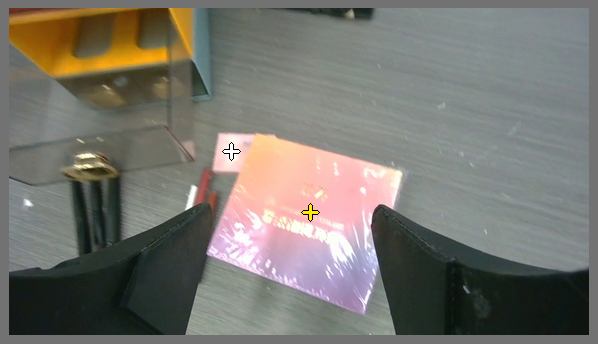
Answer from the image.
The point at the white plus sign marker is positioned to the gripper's left.
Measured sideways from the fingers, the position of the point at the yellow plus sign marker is 19 millimeters to the right.
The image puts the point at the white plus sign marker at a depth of 358 millimeters.
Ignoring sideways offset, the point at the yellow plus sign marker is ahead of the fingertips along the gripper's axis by 85 millimeters.
